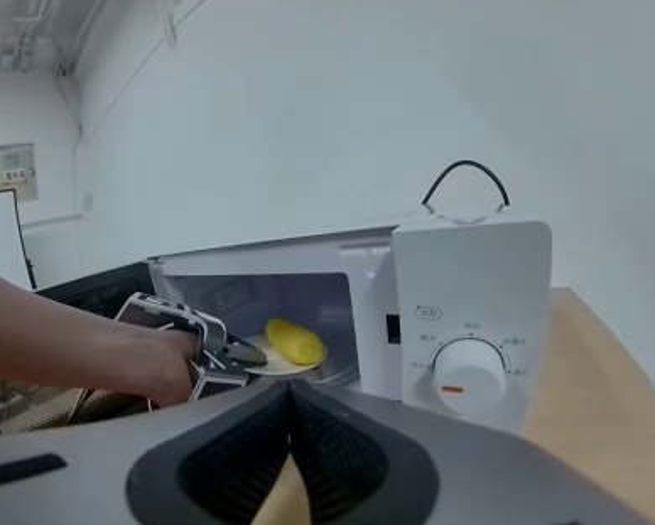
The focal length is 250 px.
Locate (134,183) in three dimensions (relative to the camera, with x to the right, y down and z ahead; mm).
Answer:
(-1080, -446, 1156)

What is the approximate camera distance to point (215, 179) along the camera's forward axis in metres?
0.884

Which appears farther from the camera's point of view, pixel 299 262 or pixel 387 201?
pixel 387 201

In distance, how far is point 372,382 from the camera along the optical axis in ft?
0.666

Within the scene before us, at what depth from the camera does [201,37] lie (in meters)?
0.748

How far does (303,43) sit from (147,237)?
47.88 inches

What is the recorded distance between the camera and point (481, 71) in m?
0.469

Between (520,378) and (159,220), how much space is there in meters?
1.399

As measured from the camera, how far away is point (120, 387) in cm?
15.1

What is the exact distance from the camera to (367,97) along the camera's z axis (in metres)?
0.597

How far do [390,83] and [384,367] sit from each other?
66.0 cm

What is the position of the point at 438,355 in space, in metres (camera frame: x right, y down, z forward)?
(0.064, 0.053, 0.139)

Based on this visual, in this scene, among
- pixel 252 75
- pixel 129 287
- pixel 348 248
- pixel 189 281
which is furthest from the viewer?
pixel 252 75

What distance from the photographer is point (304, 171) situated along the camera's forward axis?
2.386 feet

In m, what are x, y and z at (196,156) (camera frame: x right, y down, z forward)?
(-0.523, -0.433, 0.899)

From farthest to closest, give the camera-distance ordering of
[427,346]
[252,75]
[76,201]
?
[76,201] > [252,75] > [427,346]

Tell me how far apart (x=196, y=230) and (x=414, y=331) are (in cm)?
106.7

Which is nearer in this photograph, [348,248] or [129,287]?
[348,248]

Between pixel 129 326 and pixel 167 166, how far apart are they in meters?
1.109

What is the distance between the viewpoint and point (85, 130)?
1399mm

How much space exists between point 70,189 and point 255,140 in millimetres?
2076

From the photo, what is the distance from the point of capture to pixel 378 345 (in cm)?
19.0

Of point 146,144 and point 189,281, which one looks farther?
point 146,144
